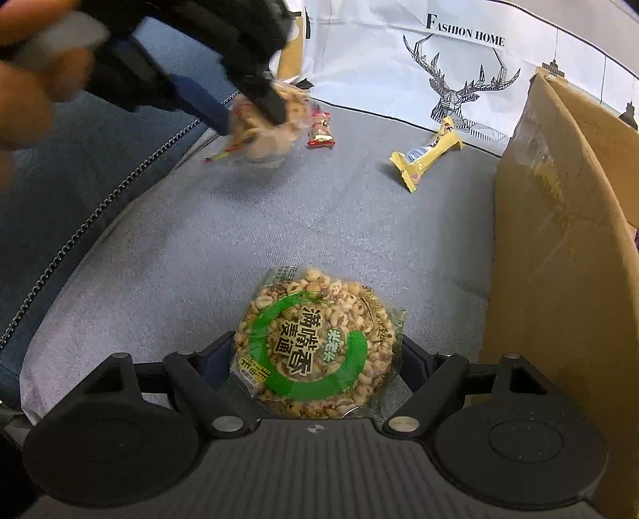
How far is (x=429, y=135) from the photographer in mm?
307

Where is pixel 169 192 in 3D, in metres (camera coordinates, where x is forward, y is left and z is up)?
(0.257, 0.141, 0.072)

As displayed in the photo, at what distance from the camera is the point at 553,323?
0.308ft

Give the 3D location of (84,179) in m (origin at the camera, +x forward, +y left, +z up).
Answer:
(0.179, 0.187, 0.072)

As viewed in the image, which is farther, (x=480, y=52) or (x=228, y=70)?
(x=480, y=52)

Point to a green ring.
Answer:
[316, 343]

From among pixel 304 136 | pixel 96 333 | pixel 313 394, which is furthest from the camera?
pixel 304 136

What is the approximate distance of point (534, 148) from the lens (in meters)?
0.159

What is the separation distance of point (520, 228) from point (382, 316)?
0.126 m

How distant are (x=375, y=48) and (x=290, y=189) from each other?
0.327 m

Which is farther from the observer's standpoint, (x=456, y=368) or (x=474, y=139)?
(x=474, y=139)

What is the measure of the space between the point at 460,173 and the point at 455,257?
11.5cm

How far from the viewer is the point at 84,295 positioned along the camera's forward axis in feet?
0.608

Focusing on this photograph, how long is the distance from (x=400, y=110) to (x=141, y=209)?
1.079 feet

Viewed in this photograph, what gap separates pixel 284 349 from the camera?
0.109 m

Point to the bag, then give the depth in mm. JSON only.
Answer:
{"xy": [264, 132], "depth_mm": 161}

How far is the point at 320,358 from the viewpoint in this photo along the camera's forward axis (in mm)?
106

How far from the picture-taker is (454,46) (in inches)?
12.88

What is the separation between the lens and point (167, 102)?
0.141 metres
